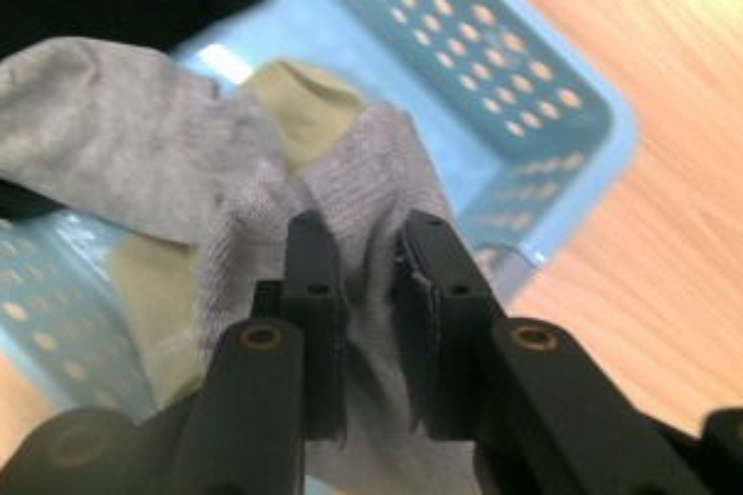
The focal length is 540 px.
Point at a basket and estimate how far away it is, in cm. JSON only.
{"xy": [392, 8], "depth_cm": 24.6}
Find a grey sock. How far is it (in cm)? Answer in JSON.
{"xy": [97, 126], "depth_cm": 25.1}
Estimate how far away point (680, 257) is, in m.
0.270
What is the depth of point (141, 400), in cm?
21.0
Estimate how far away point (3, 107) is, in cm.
23.6
